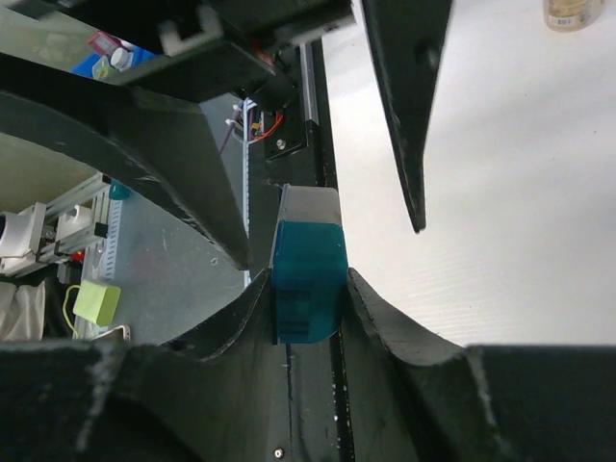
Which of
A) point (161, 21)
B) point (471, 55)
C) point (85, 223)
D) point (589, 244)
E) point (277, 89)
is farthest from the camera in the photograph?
point (85, 223)

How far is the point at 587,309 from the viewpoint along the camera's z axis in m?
0.309

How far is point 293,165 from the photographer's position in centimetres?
53.2

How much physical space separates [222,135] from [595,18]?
0.513m

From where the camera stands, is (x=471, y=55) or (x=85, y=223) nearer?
(x=471, y=55)

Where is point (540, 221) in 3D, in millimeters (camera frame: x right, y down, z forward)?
(211, -11, 346)

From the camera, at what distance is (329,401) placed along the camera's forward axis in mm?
412

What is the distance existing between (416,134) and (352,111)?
0.408 meters

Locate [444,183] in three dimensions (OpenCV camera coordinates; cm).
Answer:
(14.3, -5.4, 40.7)

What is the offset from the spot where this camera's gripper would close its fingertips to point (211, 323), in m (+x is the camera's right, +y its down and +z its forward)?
(-0.023, 0.005, -0.060)

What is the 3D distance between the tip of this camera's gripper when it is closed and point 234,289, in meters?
0.403

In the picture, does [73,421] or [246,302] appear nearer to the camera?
[73,421]

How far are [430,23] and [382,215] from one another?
1.152ft

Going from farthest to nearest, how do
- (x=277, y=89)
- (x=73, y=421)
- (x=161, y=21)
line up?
(x=277, y=89)
(x=161, y=21)
(x=73, y=421)

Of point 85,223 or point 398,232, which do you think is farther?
point 85,223

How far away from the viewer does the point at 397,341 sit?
7.8cm

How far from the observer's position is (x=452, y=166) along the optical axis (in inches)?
16.02

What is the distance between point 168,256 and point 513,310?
1.707ft

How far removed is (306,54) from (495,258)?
41.5 cm

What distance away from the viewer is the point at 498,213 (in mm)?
368

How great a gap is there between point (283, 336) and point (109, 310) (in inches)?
25.77

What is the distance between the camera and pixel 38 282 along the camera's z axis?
100.7 centimetres

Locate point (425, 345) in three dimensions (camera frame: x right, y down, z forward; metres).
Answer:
(0.023, 0.022, 0.075)

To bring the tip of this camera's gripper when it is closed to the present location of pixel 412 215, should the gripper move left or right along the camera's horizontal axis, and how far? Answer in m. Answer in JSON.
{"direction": "right", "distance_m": 0.041}

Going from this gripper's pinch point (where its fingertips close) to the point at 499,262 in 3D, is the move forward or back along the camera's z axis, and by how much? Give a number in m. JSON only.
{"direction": "forward", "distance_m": 0.206}

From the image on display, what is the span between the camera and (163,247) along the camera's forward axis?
25.67 inches

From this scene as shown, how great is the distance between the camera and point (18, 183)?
3.064 ft
